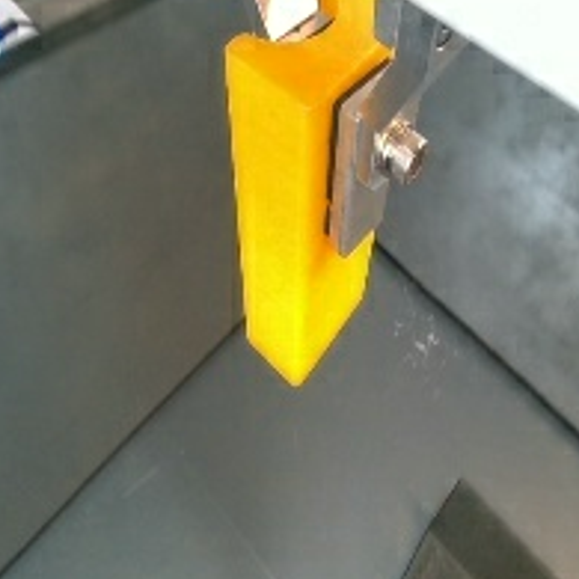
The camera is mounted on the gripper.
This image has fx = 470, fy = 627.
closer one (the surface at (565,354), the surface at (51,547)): the surface at (51,547)
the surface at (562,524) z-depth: 37.7 cm
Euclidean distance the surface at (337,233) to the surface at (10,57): 30.0 cm
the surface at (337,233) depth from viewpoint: 13.2 cm
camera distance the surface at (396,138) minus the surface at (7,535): -20.6 cm
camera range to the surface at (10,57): 32.1 cm
